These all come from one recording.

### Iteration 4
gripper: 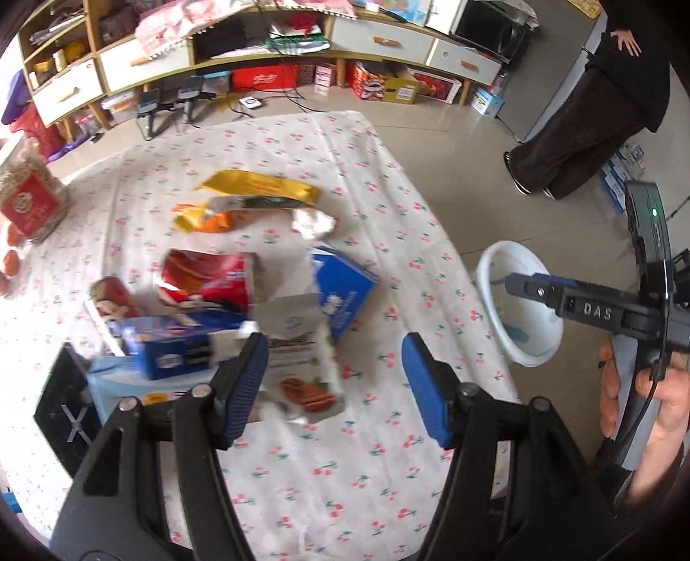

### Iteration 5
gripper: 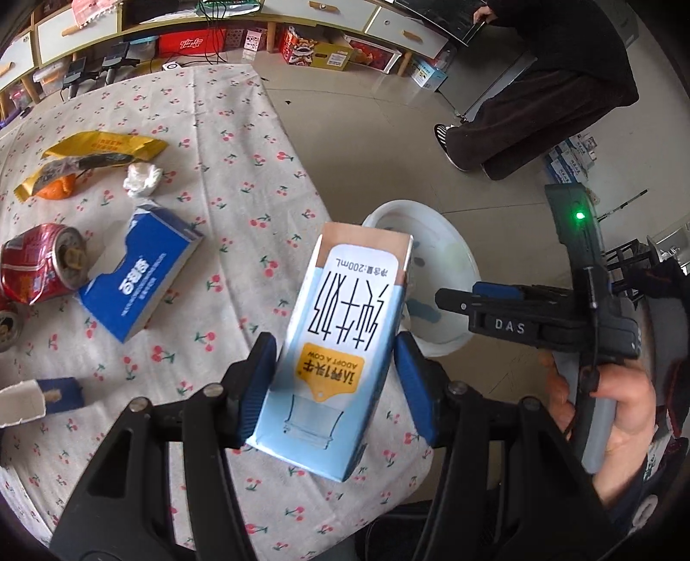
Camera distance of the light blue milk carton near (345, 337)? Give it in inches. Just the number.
4.1
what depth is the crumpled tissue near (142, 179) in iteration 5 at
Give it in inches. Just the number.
6.6
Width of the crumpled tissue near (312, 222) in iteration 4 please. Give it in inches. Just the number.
1.7
